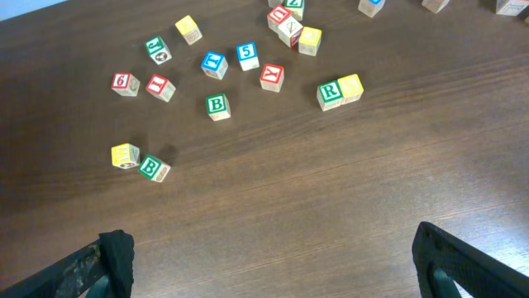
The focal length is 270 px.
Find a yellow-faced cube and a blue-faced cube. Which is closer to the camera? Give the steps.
Yellow-faced cube: pixel (351, 88), depth ~ 39.6 cm
Blue-faced cube: pixel (213, 63), depth ~ 43.7 cm
Compare the depths: 39.6 < 43.7
Closer to the camera: yellow-faced cube
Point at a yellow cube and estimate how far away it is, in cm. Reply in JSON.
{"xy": [186, 25], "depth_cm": 46.4}
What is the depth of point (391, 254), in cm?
36.1
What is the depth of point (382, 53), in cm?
43.6
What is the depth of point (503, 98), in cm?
39.3
